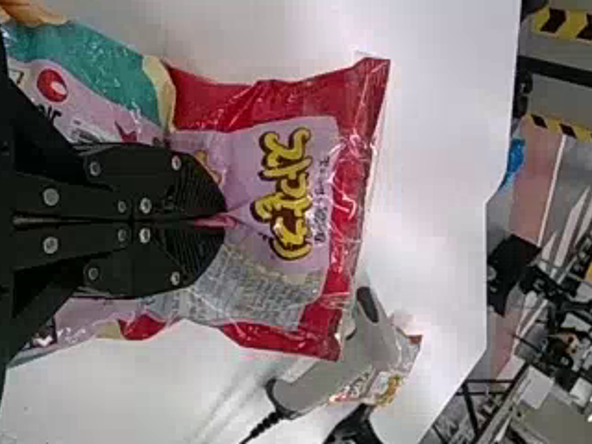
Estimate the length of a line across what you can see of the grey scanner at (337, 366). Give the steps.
Physical size: about 14.6 cm
Edges: (289, 417), (385, 317)
Apparent size = sqrt((385 - 289)^2 + (417 - 317)^2) = 139 px
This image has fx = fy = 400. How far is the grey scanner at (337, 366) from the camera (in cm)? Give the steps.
Depth = focal length * physical size / apparent size = 400 * 14.6 / 139 = 42.0 cm
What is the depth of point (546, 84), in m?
2.320
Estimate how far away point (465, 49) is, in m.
0.407
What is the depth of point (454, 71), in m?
0.412
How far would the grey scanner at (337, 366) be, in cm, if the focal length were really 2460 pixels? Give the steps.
Depth = focal length * physical size / apparent size = 2460 * 14.6 / 139 = 258.4 cm
